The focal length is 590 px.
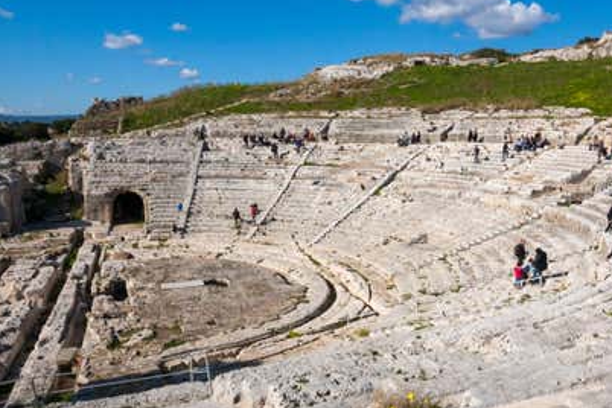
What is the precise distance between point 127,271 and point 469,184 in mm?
12538

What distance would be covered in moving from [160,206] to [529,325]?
20002 mm

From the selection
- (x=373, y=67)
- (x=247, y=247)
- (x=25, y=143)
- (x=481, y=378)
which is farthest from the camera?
(x=373, y=67)

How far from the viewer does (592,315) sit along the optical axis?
7.90m

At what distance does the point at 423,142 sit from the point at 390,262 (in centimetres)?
1223

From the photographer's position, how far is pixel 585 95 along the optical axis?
30858 millimetres

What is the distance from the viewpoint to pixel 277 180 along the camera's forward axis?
2685 cm

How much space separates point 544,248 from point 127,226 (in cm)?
1802

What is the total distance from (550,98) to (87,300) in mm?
25900

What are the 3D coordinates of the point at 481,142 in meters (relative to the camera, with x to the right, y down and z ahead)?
(8.26, -2.84, 27.34)

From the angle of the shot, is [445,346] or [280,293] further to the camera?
[280,293]

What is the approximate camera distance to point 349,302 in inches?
588

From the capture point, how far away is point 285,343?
12.0 meters

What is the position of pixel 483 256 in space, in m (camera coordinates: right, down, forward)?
(4.91, 1.46, 15.89)

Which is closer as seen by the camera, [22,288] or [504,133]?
[22,288]

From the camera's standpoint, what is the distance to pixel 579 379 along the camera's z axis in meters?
5.54

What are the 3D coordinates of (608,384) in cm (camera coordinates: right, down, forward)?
(288, 172, 532)

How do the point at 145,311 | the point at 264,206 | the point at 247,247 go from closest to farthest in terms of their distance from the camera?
the point at 145,311 < the point at 247,247 < the point at 264,206

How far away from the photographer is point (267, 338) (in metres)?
12.6

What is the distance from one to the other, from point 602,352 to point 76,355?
9.69 m

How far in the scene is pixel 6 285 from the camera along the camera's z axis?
16.5 m

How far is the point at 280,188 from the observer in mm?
26152

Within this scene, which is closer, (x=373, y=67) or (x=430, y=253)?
(x=430, y=253)
